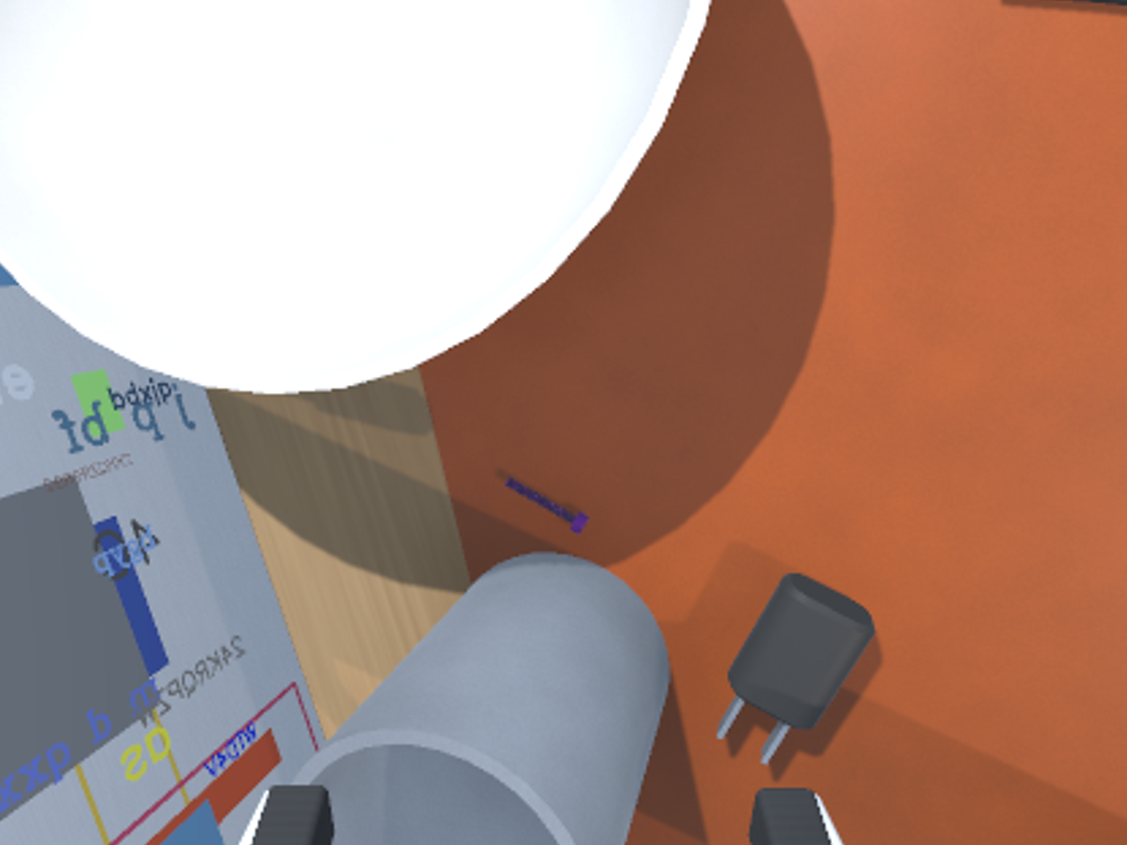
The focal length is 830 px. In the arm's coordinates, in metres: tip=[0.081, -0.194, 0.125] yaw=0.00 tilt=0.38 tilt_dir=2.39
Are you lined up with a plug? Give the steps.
Plug: at (797, 656)
Going straight down, the gripper lands at: (646, 572)
Gap right in the picture ≈ 0.040 m
Gap up in the picture ≈ -0.010 m
Picture right, in the arm's axes = (cos(yaw), sin(yaw)) = (cos(0.00), sin(0.00)) = (1.000, 0.000)
Picture up, in the arm's axes = (-sin(yaw), cos(yaw)) = (0.000, 1.000)
Move = gap right × picture right + gap up × picture up = 0.040 × (1.000, 0.000) + (-0.010) × (0.000, 1.000) = (0.040, -0.010) m
New position = tip + move = (0.081, -0.194) + (0.040, -0.010) = (0.121, -0.204) m
Length of the move = √(0.040² + (-0.010)²) = 0.041 m
Lined up (within 0.02 m)? 0.041 ≥ 0.02, so no
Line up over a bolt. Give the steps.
Bolt: at (549, 506)
Going straight down, the gripper lands at: (646, 572)
Gap right in the picture ≈ -0.027 m
Gap up in the picture ≈ 0.017 m
Picture right, in the arm's axes = (cos(yaw), sin(yaw)) = (cos(0.00), sin(0.00)) = (1.000, 0.000)
Picture up, in the arm's axes = (-sin(yaw), cos(yaw)) = (0.000, 1.000)
Move = gap right × picture right + gap up × picture up = -0.027 × (1.000, 0.000) + 0.017 × (0.000, 1.000) = (-0.027, 0.017) m
New position = tip + move = (0.081, -0.194) + (-0.027, 0.017) = (0.054, -0.177) m
Length of the move = √((-0.027)² + 0.017²) = 0.032 m
Lined up to begin with (within 0.02 m)? 0.032 ≥ 0.02, so no
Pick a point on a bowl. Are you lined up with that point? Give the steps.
Bowl: at (286, 36)
Going straight down, the gripper lands at: (646, 572)
Gap right in the picture ≈ -0.101 m
Gap up in the picture ≈ 0.142 m
Picture right, in the arm's axes = (cos(yaw), sin(yaw)) = (cos(0.00), sin(0.00)) = (1.000, 0.000)
Picture up, in the arm's axes = (-sin(yaw), cos(yaw)) = (0.000, 1.000)
Move = gap right × picture right + gap up × picture up = -0.101 × (1.000, 0.000) + 0.142 × (0.000, 1.000) = (-0.101, 0.142) m
New position = tip + move = (0.081, -0.194) + (-0.101, 0.142) = (-0.020, -0.052) m
Length of the move = √((-0.101)² + 0.142²) = 0.174 m
Lined up (within 0.02 m)? 0.174 ≥ 0.02, so no
